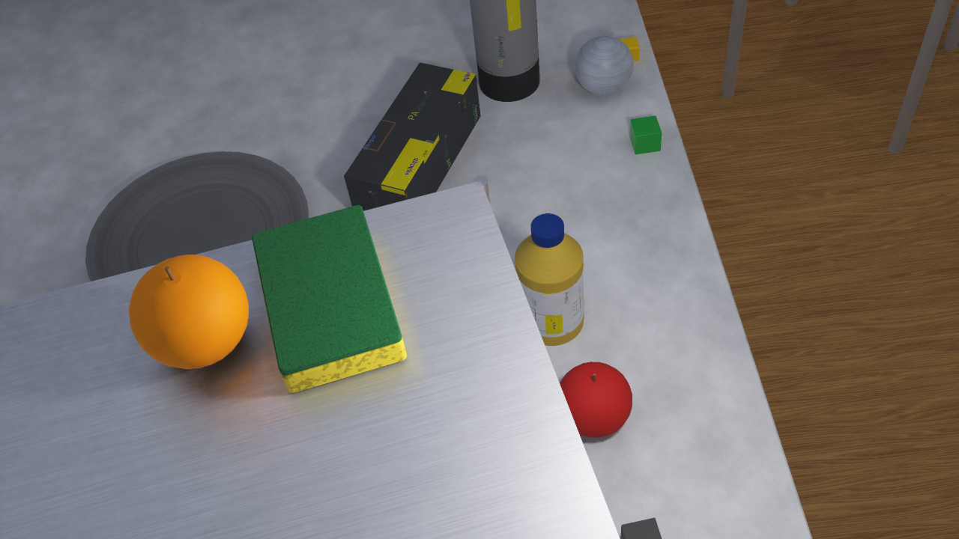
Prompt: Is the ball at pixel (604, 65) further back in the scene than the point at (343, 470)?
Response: Yes

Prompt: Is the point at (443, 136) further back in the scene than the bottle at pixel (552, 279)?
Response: Yes

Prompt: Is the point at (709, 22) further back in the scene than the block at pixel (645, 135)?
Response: Yes

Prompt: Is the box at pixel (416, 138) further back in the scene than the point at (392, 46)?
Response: No

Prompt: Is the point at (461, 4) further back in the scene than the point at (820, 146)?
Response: No

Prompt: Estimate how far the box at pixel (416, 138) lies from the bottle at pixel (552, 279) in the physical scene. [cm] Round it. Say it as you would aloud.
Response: Twenty-eight centimetres

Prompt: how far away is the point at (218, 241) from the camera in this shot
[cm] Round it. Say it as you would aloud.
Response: One hundred eleven centimetres

